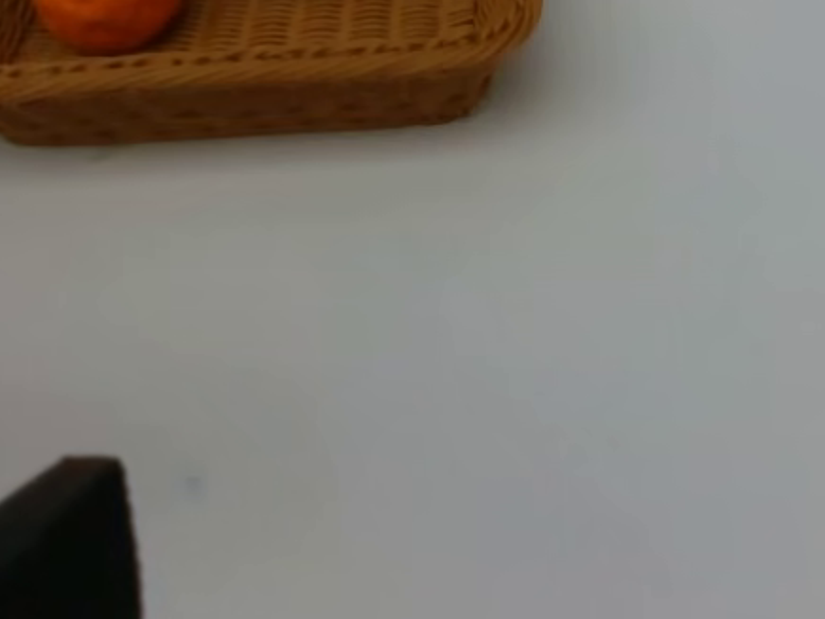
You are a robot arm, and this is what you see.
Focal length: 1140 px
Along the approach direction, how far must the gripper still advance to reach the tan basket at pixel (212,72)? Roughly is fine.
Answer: 36 cm
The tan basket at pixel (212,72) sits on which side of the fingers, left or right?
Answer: left
